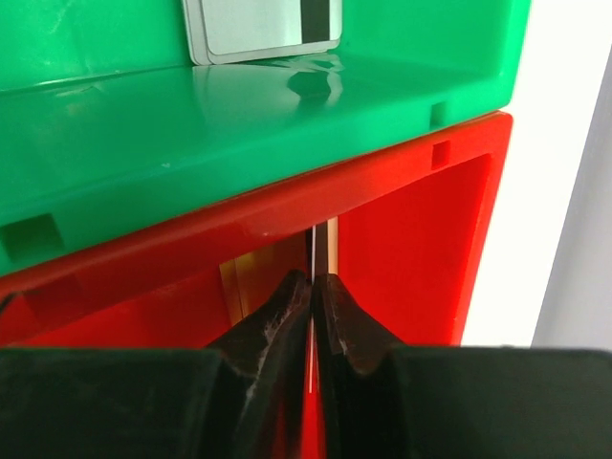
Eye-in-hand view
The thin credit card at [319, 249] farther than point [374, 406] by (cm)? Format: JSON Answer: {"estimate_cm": 10.2}
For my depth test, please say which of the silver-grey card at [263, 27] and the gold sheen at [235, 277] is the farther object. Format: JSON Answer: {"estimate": "gold sheen"}
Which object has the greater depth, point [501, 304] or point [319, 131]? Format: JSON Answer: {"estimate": "point [501, 304]"}
